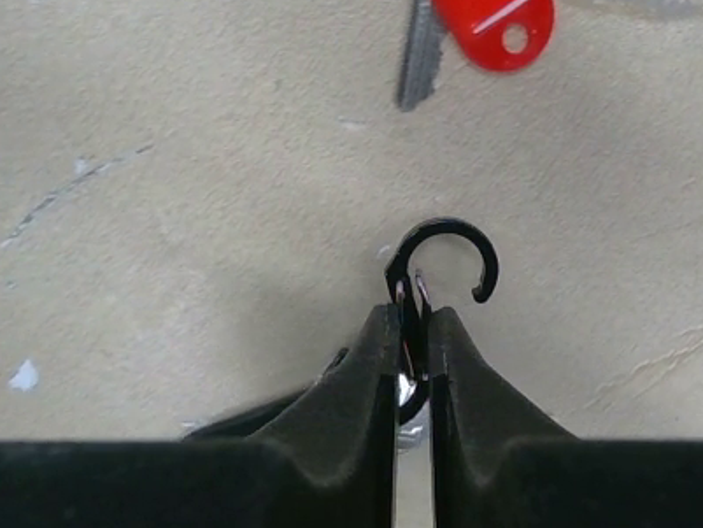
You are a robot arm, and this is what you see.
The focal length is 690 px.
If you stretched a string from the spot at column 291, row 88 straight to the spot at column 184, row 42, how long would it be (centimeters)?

approx. 2.2 cm

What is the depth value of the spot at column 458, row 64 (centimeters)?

approx. 14.2 cm

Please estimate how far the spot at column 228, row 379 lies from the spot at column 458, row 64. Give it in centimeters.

approx. 8.6 cm

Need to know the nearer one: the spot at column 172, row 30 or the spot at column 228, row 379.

the spot at column 172, row 30

